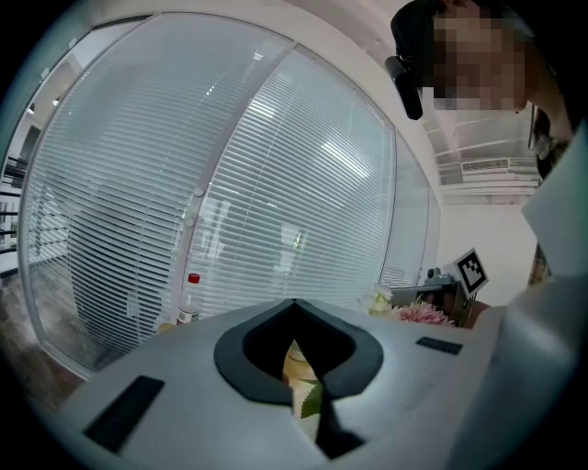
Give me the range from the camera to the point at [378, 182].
Maybe 78.7 cm.
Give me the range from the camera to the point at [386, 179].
Maybe 83.2 cm.
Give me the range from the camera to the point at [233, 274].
Maybe 44.5 cm.
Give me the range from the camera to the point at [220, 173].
Maybe 40.9 cm.
